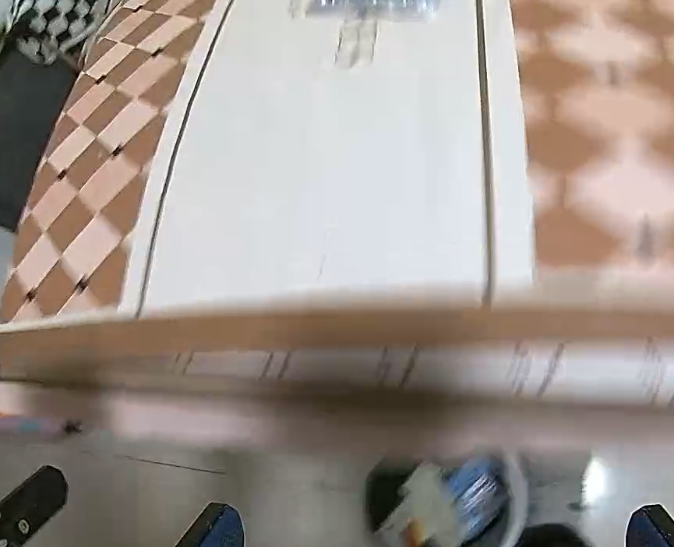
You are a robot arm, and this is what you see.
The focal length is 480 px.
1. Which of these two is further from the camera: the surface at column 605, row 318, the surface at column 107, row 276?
The surface at column 107, row 276.
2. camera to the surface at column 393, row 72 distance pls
0.288 m.
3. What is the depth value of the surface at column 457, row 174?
0.247 m.
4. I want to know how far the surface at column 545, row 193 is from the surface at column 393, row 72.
0.127 m.
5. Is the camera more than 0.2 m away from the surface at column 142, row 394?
Yes.
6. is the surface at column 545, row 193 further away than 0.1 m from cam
Yes.
